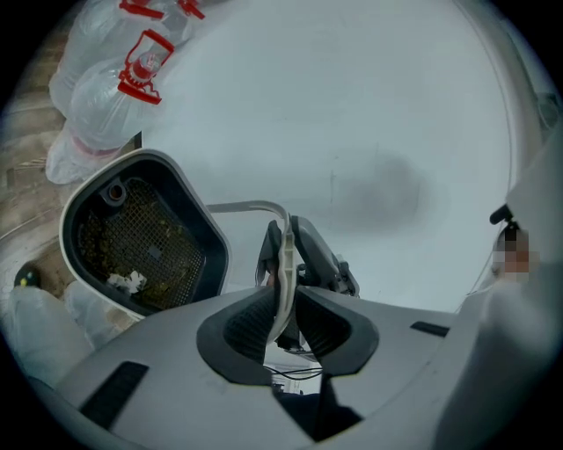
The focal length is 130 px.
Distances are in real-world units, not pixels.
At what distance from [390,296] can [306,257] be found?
1.950 ft

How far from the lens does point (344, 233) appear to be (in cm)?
39.0

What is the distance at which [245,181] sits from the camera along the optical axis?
38.9 cm

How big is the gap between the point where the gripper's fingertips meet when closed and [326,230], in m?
0.316

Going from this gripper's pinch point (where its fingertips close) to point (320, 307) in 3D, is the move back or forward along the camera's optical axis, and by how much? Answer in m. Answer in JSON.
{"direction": "back", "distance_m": 0.035}

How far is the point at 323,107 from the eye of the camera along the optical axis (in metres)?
0.292

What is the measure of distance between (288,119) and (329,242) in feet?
1.276

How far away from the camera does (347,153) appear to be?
323 millimetres

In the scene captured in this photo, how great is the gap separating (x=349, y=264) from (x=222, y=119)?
2.093 ft

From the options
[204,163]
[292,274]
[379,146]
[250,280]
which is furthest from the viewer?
[250,280]

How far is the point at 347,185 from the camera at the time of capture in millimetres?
350

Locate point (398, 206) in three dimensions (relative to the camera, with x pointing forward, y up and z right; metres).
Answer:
(0.337, 0.057, 0.363)

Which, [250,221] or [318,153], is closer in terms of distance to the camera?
[318,153]

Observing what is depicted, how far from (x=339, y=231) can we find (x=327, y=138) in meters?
0.276

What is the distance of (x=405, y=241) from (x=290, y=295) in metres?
0.490

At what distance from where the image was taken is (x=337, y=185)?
0.355m

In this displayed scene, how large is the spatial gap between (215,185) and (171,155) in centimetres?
24.4

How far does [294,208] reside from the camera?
1.288ft

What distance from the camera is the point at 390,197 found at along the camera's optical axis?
0.336 meters

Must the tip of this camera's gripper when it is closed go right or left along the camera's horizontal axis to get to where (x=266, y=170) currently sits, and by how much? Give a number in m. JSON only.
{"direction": "left", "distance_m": 0.052}

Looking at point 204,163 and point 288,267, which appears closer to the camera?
point 288,267

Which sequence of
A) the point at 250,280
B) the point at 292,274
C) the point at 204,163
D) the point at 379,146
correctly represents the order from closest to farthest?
the point at 292,274
the point at 379,146
the point at 204,163
the point at 250,280

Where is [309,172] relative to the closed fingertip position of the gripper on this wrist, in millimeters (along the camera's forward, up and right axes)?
(246, 199, 68)

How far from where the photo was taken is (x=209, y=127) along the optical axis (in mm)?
347

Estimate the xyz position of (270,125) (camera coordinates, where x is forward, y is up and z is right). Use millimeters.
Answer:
(329, 285, -33)

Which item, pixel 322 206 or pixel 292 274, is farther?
pixel 322 206

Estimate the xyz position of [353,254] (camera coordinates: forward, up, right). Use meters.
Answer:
(0.404, -0.100, 0.235)
